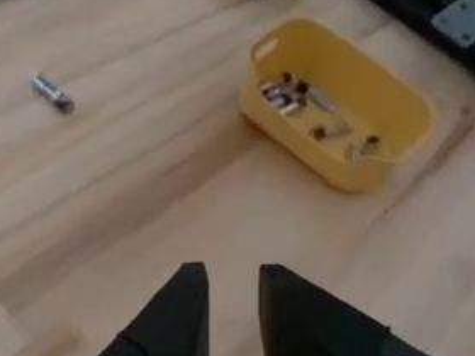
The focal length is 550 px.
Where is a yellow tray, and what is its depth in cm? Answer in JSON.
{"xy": [384, 107], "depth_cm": 49.5}
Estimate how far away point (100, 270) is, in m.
0.376
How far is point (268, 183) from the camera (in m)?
0.450
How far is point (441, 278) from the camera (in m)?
0.433
